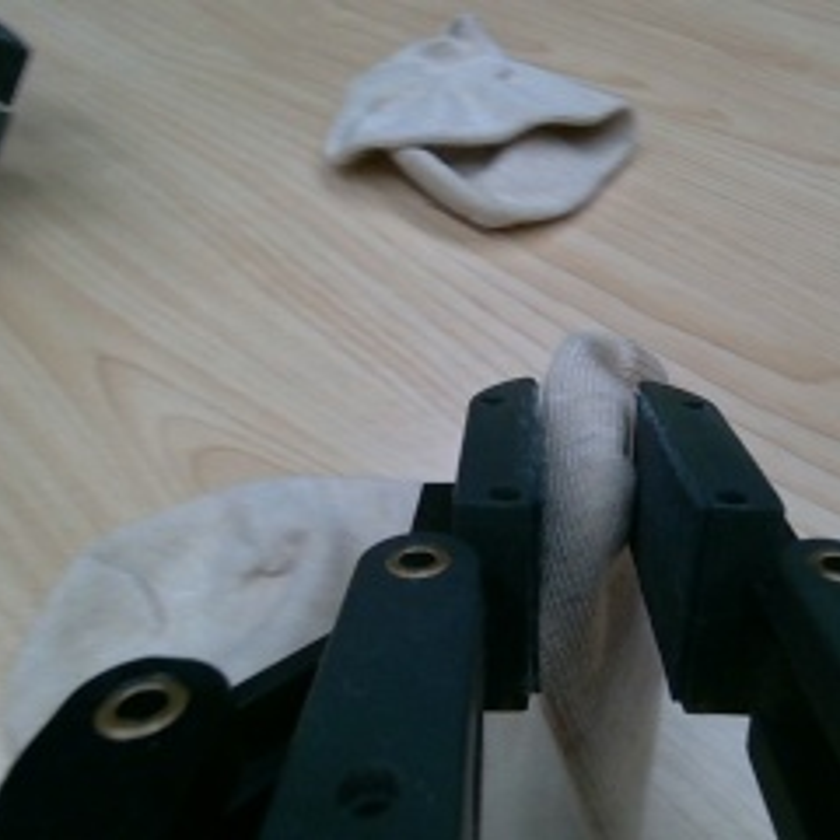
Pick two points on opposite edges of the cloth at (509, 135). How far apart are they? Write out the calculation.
True size ≈ 9.6 cm
Edges: (362, 74), (611, 178)
Size in the image = √((611 - 362)² + (178 - 74)²) = 270 px
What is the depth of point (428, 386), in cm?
19.5
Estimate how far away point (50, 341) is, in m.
0.204
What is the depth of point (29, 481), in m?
0.174
